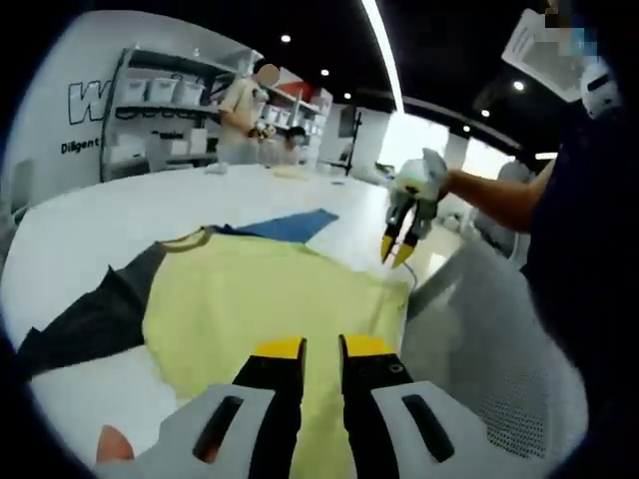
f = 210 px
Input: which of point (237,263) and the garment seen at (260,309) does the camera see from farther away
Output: point (237,263)
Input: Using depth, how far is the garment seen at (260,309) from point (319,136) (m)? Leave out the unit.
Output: 5.036
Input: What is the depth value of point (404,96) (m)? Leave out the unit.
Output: 3.947
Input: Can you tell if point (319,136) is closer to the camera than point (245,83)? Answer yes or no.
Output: no
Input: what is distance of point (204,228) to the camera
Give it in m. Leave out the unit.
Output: 0.409
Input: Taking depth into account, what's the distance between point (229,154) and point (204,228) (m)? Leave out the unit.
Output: 1.150
